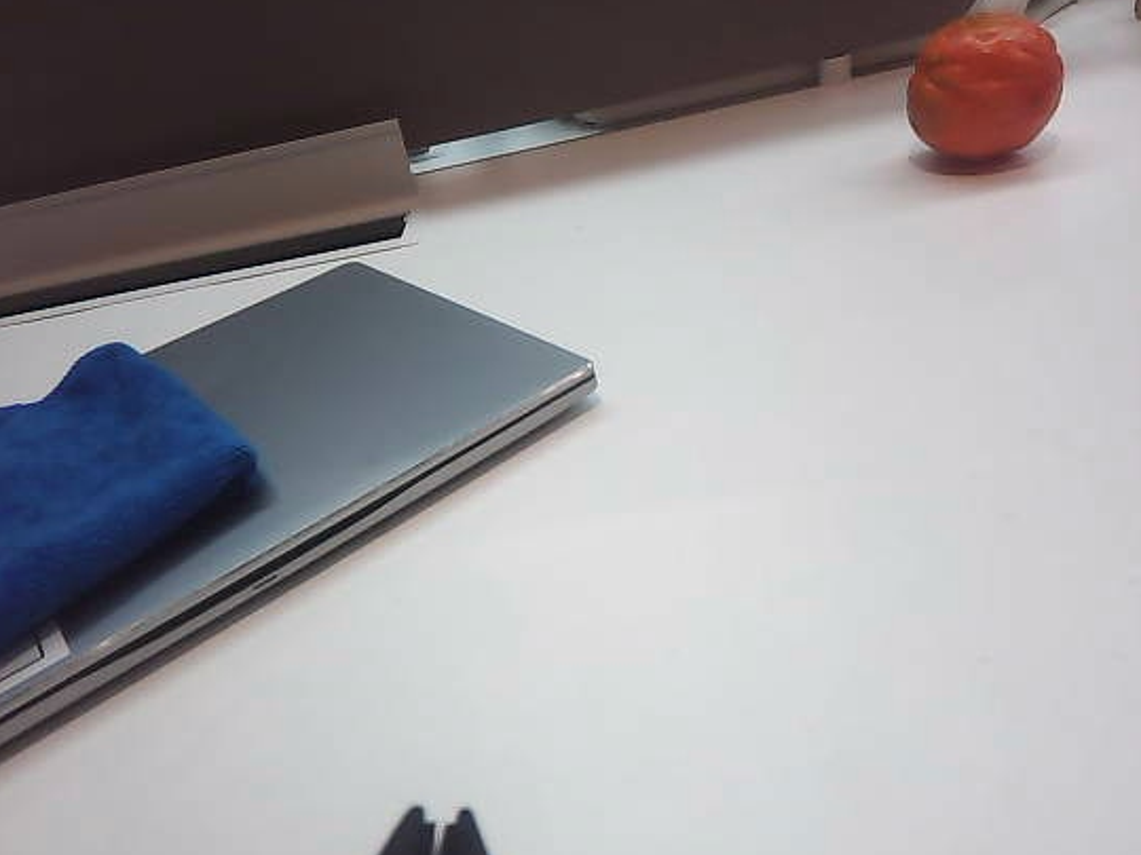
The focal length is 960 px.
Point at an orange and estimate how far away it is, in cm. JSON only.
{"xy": [985, 85], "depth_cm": 51.0}
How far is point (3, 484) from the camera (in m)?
0.39
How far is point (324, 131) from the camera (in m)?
0.75
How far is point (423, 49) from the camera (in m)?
0.71
